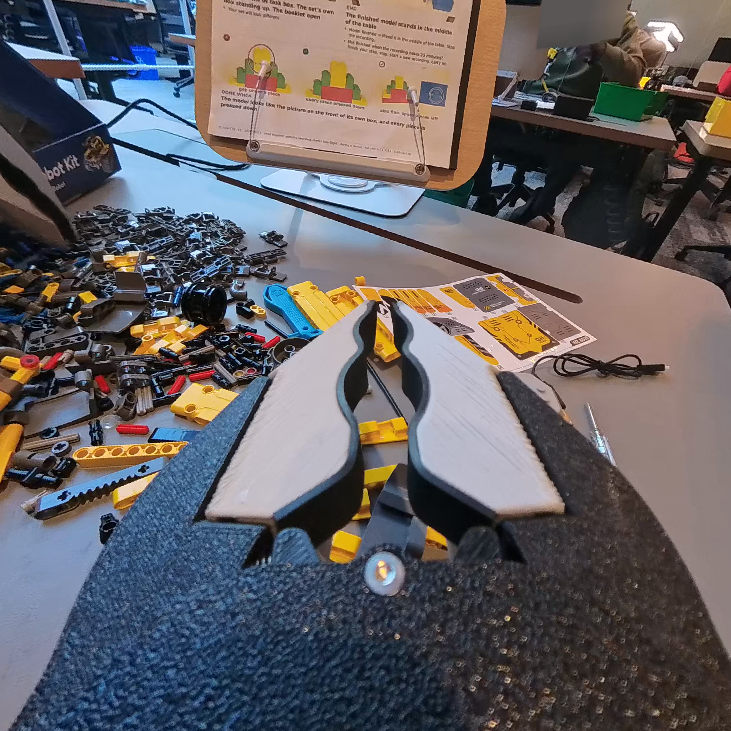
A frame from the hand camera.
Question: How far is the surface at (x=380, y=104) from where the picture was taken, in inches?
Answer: Depth: 15.8 in.

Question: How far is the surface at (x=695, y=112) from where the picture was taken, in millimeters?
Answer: Around 2655 mm.

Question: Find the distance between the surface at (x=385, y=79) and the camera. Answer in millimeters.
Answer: Close to 394 mm.

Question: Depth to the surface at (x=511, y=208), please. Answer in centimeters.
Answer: 234.8 cm from the camera.

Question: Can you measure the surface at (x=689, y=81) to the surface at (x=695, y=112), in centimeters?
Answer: About 128.2 cm.

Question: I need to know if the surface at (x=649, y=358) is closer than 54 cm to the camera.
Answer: yep

